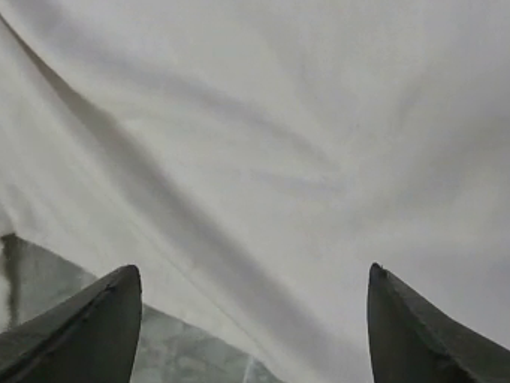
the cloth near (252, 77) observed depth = 252 millimetres
